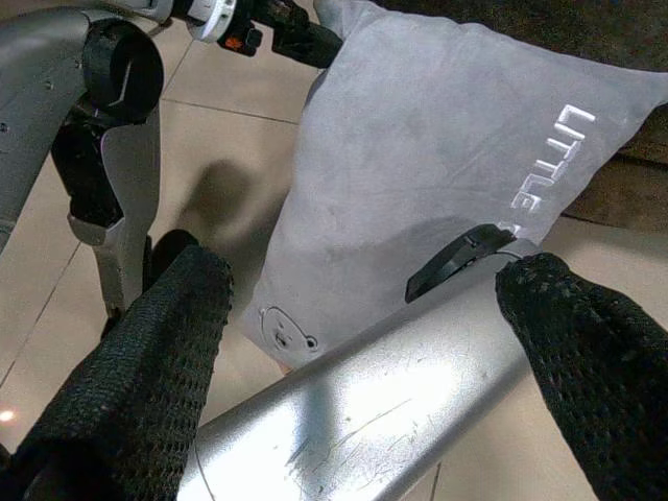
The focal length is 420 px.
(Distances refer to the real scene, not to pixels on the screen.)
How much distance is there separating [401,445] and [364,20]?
0.282 metres

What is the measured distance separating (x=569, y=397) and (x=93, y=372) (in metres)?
0.080

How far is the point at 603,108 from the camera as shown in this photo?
10.10 inches

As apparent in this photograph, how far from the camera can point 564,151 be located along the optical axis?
263mm

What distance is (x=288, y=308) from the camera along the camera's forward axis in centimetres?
41.8

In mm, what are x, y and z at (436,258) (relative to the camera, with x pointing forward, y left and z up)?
(249, -61, -8)

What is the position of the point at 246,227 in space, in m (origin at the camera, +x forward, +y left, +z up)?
(0.617, 0.129, 0.027)

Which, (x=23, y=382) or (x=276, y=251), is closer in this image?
(x=276, y=251)

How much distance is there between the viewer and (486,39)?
275 mm

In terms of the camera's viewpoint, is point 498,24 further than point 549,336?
Yes

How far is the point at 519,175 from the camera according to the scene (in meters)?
0.273

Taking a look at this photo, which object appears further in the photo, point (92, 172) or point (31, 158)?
point (92, 172)

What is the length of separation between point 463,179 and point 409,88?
0.073 metres

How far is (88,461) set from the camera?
53 mm

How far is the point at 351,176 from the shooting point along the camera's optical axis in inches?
13.07

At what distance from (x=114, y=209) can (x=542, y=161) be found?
1.225 feet

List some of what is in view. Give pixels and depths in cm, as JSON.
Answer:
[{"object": "pillow", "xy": [437, 157], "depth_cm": 29.2}]

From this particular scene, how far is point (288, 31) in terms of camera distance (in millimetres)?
313
